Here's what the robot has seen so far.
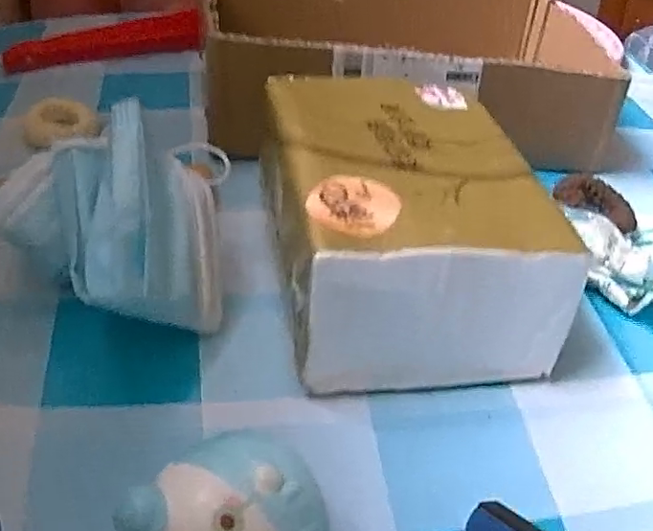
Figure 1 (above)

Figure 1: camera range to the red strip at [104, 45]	18.1 inches
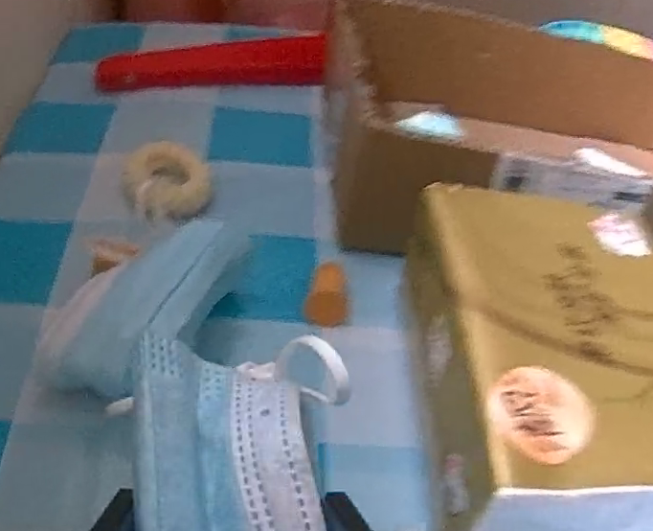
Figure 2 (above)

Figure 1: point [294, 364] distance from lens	9.9 inches
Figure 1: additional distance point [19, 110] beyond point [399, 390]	5.9 inches
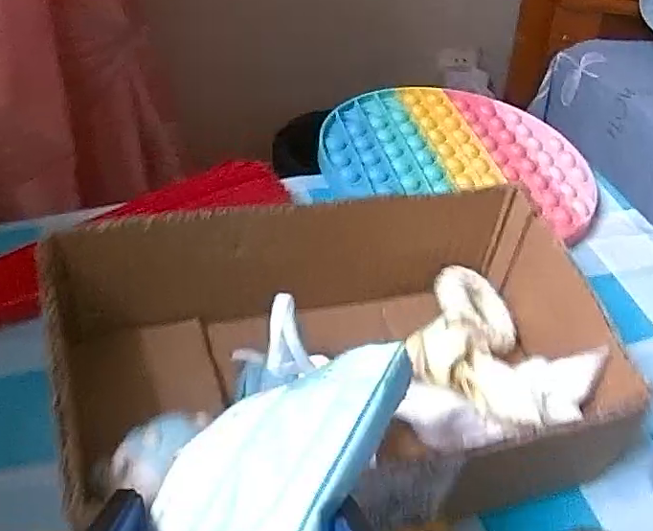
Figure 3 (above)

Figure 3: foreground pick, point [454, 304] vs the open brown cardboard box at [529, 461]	the open brown cardboard box at [529, 461]
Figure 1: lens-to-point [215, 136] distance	13.9 inches
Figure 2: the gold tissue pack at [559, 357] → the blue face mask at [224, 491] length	4.6 inches
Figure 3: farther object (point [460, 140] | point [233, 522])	point [460, 140]
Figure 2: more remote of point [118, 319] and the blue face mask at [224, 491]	point [118, 319]
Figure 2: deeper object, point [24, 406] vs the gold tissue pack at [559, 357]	point [24, 406]
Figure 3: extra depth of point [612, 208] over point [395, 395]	13.4 inches
